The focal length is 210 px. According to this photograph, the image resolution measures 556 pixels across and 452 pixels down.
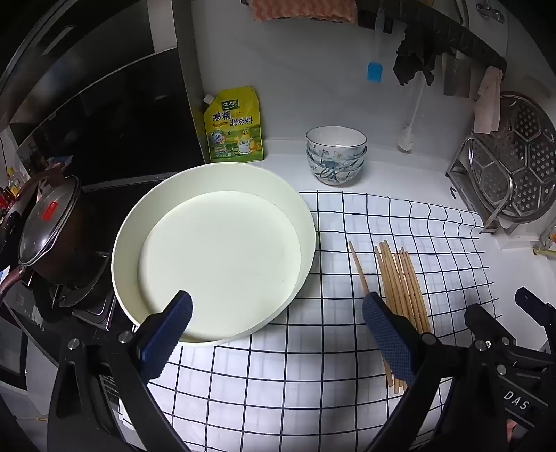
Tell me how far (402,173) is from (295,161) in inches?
10.78

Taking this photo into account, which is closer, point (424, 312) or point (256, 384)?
point (256, 384)

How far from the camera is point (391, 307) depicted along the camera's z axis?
0.878ft

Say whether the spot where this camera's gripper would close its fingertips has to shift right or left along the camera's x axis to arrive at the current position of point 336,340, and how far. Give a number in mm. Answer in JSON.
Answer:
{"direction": "right", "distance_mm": 78}

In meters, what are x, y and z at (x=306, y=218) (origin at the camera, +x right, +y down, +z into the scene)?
(0.038, -0.019, 0.278)

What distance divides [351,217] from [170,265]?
31.2cm

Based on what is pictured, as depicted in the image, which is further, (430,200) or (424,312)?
(430,200)

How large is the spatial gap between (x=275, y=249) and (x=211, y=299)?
0.115 meters

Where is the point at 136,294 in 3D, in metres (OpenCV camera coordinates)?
(-0.204, 0.089, 0.250)

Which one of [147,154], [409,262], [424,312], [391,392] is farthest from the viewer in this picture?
[147,154]

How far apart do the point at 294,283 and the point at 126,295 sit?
22.9 centimetres

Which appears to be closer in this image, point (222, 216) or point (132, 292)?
point (132, 292)

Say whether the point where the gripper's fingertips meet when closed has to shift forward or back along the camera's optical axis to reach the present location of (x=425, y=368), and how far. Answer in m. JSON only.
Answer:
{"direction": "back", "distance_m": 0.082}

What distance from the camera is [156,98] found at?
0.983ft

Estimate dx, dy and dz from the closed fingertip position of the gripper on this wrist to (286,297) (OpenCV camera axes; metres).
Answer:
(0.012, 0.047, 0.134)

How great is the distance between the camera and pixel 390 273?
0.300 m

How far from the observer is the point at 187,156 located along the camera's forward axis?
417mm

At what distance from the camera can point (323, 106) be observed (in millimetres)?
394

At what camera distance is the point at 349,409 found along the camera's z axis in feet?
0.621

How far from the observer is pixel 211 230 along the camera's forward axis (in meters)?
0.328

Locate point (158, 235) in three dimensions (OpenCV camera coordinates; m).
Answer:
(-0.203, 0.004, 0.323)

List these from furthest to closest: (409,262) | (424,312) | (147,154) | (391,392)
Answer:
1. (147,154)
2. (409,262)
3. (424,312)
4. (391,392)

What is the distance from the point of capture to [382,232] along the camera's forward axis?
351 mm

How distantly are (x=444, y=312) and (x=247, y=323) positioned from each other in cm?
31.6

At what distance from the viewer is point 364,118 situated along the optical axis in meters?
0.403

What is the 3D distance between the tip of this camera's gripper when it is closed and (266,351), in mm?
162

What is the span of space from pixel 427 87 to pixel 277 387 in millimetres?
623
